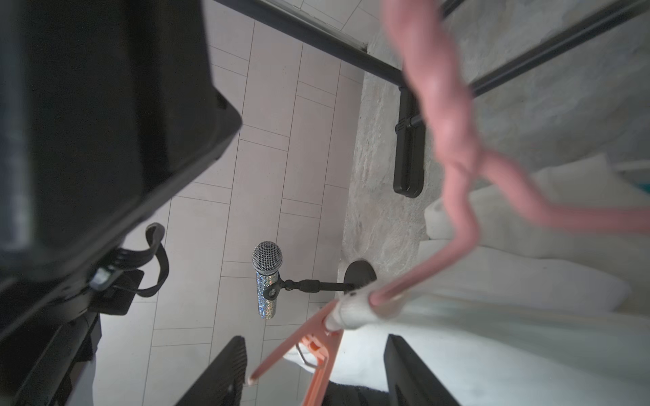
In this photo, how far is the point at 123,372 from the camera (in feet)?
1.708

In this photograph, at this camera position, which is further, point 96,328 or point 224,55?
point 224,55

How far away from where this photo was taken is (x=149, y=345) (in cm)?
53.8

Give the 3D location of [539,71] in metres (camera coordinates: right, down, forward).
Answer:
(0.263, -0.157, 0.266)

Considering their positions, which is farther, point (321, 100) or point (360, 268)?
point (321, 100)

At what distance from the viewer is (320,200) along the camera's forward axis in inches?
27.03

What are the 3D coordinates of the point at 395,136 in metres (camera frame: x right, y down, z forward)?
(0.171, -0.156, 0.482)

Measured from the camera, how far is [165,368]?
553 mm

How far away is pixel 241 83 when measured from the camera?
1.925ft

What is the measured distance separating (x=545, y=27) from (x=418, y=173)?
21.0cm

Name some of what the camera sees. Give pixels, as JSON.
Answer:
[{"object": "pink plastic hanger", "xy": [453, 148]}]

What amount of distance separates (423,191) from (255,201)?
0.415 meters

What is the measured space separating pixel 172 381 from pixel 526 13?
914mm

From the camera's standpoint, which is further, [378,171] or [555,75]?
[378,171]

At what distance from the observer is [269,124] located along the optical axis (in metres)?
0.620

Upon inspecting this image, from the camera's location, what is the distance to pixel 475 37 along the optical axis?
0.344 metres

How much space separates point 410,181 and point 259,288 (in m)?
0.332

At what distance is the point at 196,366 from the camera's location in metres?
0.579
